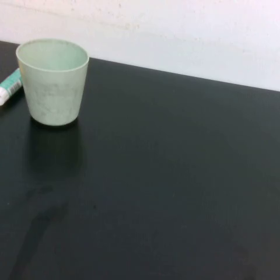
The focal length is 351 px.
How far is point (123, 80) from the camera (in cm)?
58.0
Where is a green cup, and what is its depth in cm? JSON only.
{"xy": [52, 79], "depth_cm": 39.9}
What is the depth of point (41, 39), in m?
0.444
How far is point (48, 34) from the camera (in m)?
0.603
